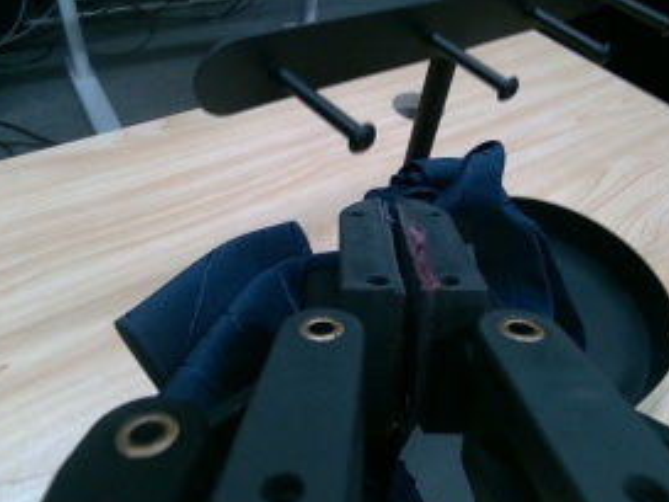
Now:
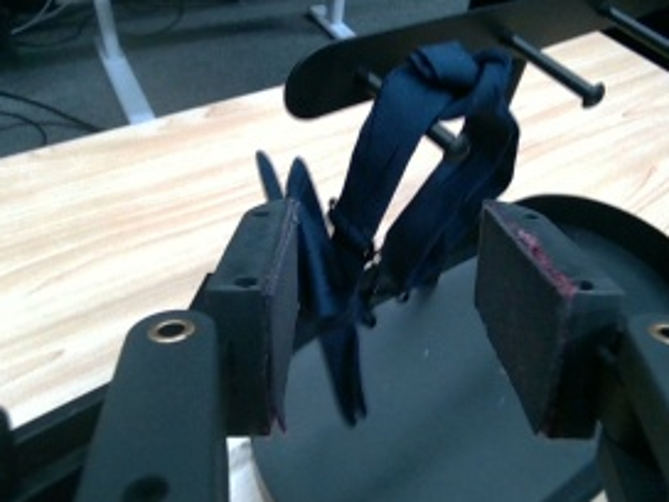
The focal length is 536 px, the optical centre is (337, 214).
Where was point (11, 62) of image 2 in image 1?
out of view
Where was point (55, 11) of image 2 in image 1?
[23, 31]
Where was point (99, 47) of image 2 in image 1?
[69, 67]
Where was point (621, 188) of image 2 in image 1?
[574, 190]
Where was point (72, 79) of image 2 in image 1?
[42, 100]
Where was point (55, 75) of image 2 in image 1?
[24, 95]
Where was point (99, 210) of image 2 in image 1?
[50, 223]
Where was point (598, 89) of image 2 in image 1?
[511, 82]
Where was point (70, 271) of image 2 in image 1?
[17, 285]
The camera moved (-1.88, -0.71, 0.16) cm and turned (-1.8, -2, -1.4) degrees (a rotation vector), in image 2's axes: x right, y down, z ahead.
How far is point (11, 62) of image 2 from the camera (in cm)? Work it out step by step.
In image 1: out of view, so can't triangulate
Depth by eye ≈ 154.8 cm
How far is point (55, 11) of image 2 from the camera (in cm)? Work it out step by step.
In image 1: (23, 31)
Lens distortion: small
Corrected for the turn = (23, 31) rotated by (1.8, 2, 1.4) degrees = (49, 8)
Shift in x = 49 - 55 = -6 px, too small to triangulate
Depth by eye ≈ 174.3 cm
